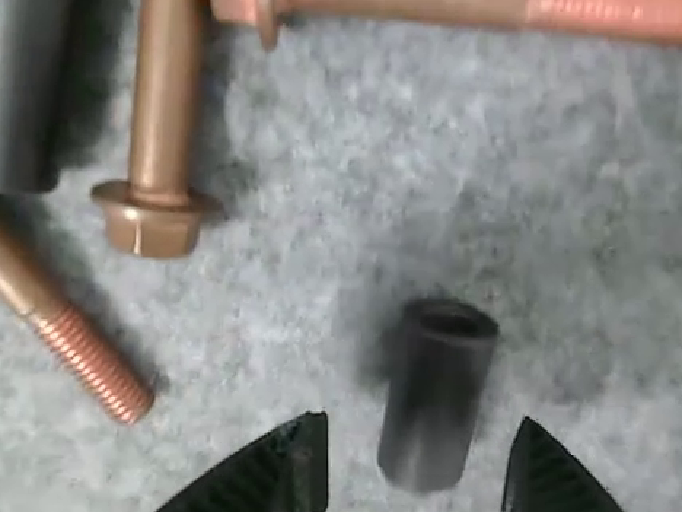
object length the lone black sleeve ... 1.5 inches
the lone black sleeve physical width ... 0.7 inches
